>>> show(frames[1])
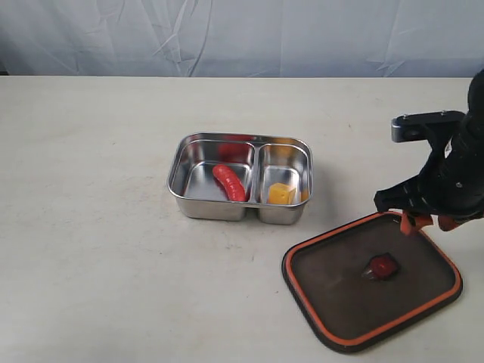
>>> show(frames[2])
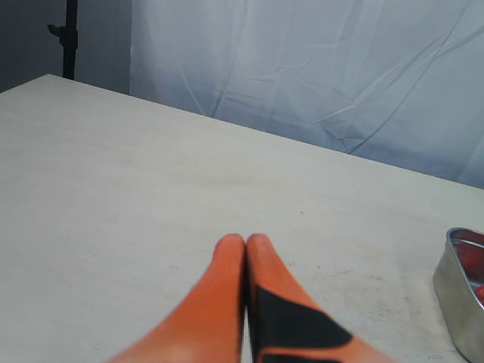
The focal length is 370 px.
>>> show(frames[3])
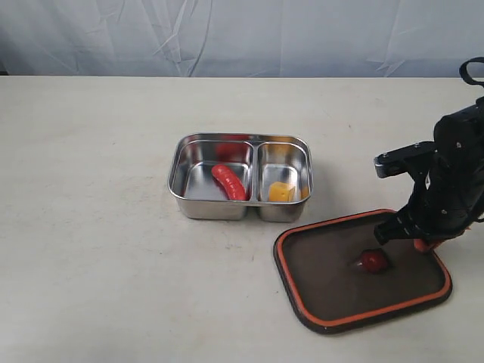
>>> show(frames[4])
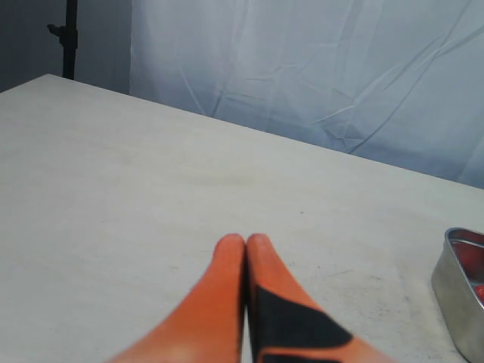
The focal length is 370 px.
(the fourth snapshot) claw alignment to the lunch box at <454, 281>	Right 203 mm, down 160 mm.
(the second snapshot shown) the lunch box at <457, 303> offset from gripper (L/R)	Right 200 mm.
